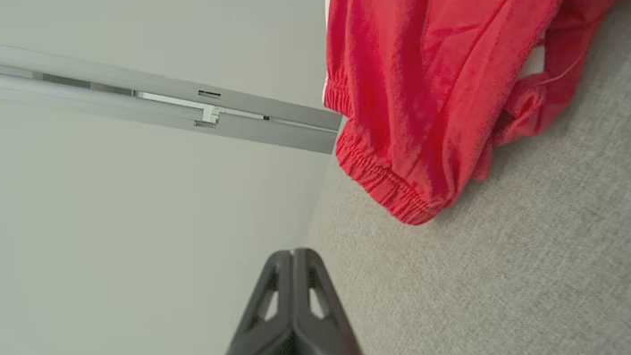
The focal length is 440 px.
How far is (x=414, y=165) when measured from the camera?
0.185 meters

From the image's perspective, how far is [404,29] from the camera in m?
0.162

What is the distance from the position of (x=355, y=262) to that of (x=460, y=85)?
0.168 m

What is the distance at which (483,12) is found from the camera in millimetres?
147

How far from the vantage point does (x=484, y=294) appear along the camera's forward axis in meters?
0.189

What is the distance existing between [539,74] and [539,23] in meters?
0.021

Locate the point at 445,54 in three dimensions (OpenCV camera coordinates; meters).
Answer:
(0.044, -0.042, 0.160)

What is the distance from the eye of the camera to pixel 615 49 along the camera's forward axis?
15.6cm

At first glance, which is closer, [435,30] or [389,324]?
[435,30]

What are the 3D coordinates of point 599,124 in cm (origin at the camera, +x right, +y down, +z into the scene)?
(9.5, -1.7, 15.7)

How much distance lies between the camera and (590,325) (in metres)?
0.146

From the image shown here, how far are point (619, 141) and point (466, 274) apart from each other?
3.18 inches

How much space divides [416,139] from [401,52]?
0.109 feet

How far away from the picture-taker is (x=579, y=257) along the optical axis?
0.506 ft

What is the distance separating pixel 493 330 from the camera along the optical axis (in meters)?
0.180

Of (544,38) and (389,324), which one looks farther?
(389,324)

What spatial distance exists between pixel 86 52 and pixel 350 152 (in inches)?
17.71

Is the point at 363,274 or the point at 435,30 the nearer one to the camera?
the point at 435,30

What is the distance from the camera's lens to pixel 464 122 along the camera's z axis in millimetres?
166

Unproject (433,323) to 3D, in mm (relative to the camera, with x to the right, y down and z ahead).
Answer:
(57, 71, 213)

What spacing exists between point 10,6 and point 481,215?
0.537 m
